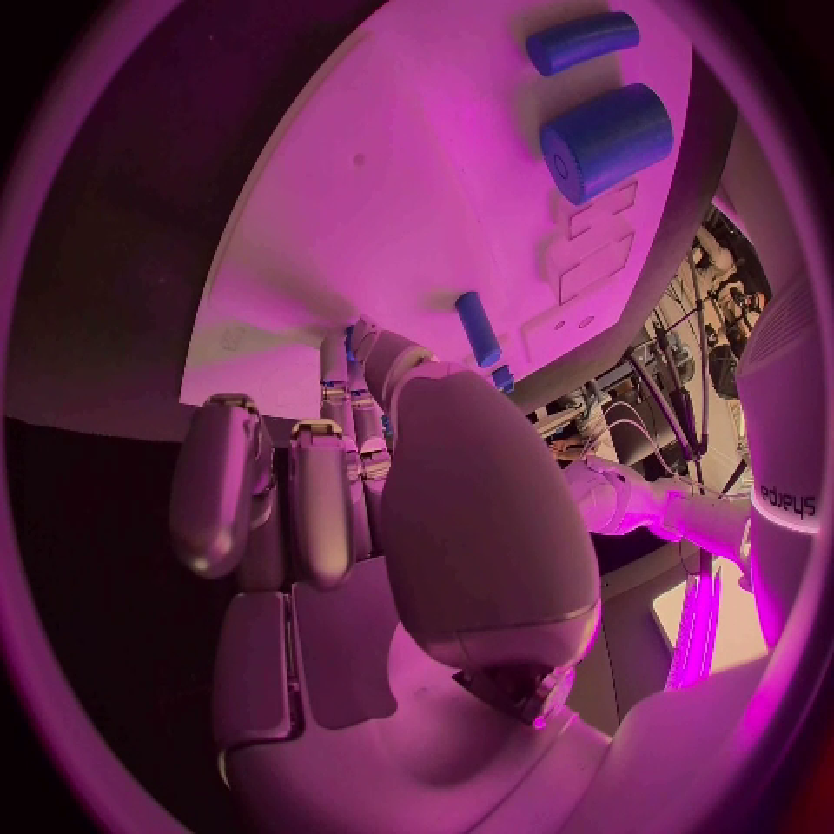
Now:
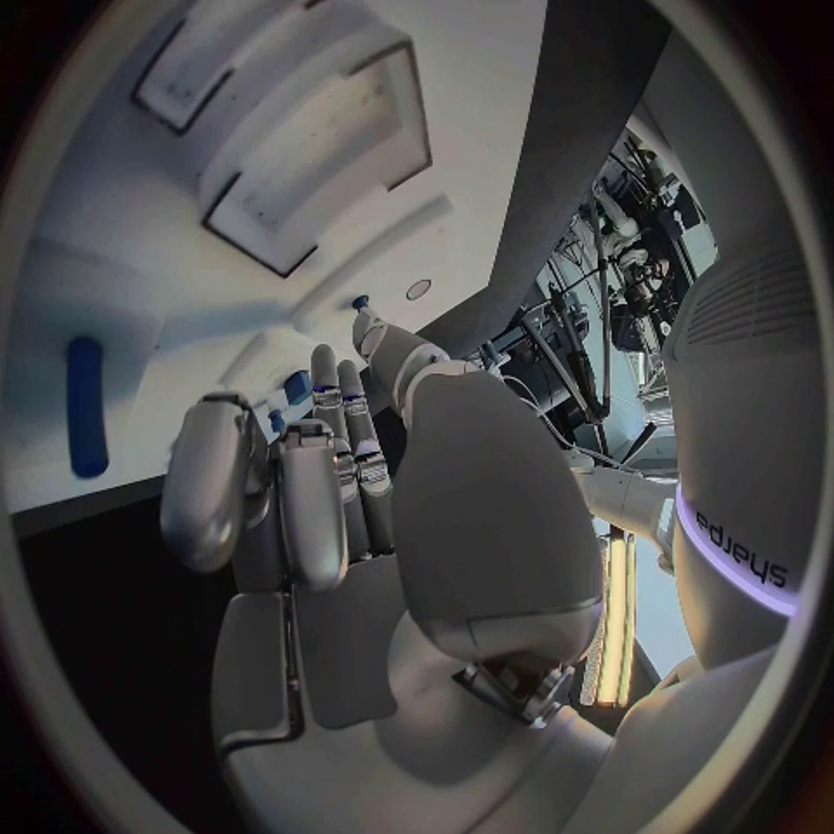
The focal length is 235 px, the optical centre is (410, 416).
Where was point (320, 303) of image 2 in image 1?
[544, 322]
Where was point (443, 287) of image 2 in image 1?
[594, 323]
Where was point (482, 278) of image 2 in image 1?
[614, 319]
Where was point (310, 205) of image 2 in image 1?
[583, 278]
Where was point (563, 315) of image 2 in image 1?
[667, 354]
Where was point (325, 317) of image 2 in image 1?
[540, 331]
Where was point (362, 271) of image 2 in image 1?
[569, 308]
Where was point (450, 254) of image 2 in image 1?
[605, 302]
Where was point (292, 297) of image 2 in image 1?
[533, 316]
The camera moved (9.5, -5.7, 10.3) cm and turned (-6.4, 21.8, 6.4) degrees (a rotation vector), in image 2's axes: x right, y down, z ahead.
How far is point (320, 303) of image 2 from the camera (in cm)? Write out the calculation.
Same point in image 1: (544, 322)
Lens distortion: too large to triangulate
Depth ≈ 13.1 cm
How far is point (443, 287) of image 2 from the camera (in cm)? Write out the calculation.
Same point in image 1: (594, 323)
Lens distortion: too large to triangulate
Depth ≈ 20.8 cm
